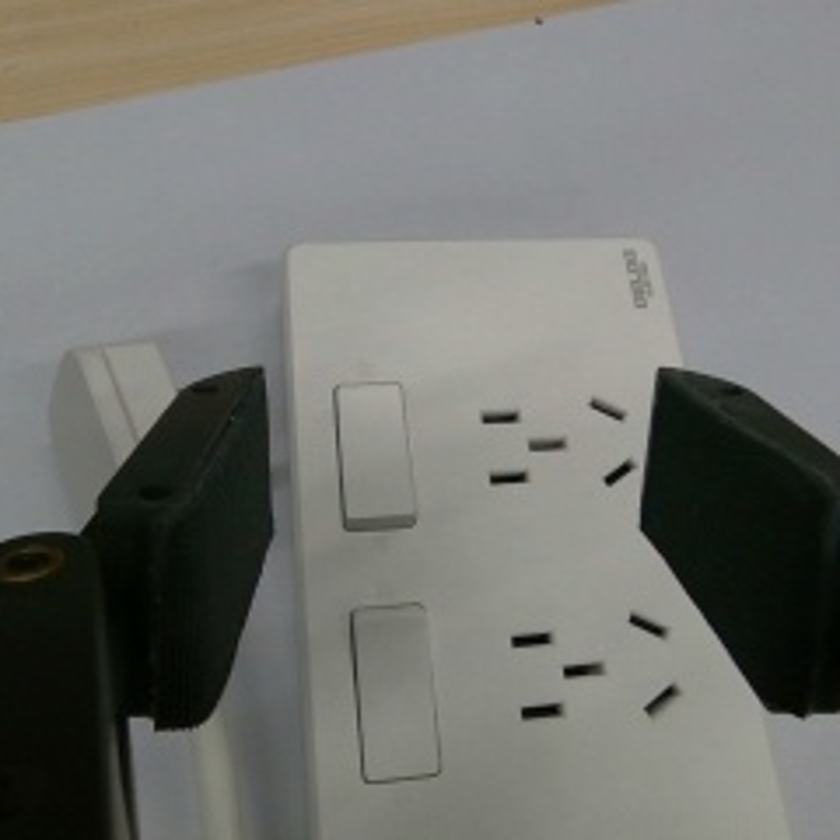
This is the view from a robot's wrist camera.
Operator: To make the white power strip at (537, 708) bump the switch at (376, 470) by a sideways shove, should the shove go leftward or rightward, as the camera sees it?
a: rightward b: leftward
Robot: b
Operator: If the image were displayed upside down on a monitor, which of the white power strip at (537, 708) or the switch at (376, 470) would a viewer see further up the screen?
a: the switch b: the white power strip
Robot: b
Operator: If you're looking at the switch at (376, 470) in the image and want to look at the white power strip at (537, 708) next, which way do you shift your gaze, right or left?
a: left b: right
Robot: b
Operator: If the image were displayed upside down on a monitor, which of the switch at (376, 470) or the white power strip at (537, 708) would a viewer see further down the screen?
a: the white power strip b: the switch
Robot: b
